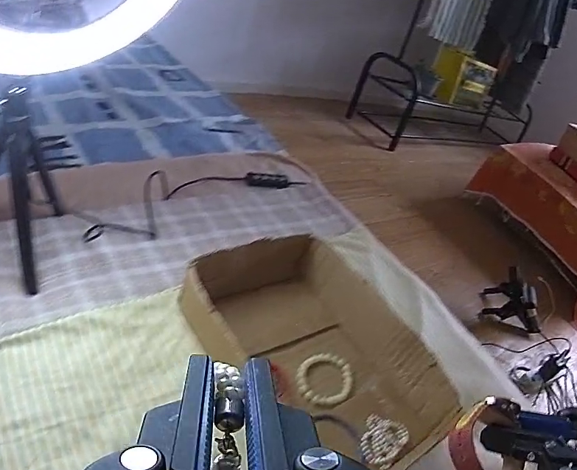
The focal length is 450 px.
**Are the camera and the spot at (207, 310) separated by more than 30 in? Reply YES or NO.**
NO

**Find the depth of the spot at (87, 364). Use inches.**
Roughly 14.0 in.

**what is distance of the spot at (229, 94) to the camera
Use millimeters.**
1962 mm or so.

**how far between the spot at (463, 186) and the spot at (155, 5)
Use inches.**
Around 73.5 in.

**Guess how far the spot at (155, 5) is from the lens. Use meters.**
Close to 0.351 m.

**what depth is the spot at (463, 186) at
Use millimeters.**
Its depth is about 1976 mm.

